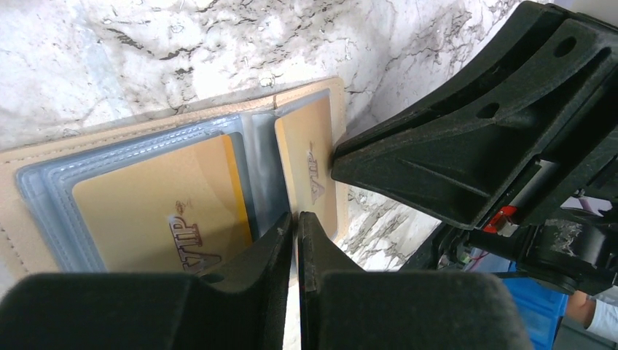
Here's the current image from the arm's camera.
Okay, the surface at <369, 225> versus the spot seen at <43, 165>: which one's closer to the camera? Looks like the spot seen at <43, 165>.
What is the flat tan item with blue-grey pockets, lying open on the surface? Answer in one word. Wallet
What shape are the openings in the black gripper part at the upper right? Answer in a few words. Small rounded ovals
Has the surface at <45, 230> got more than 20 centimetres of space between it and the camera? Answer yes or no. No.
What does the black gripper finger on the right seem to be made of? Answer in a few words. Black plastic
